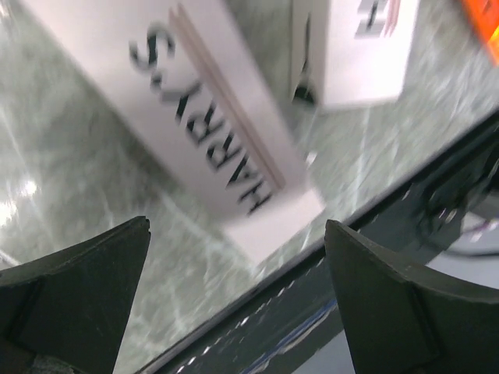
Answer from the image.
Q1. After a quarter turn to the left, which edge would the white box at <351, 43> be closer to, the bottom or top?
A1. top

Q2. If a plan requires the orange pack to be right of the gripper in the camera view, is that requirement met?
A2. yes

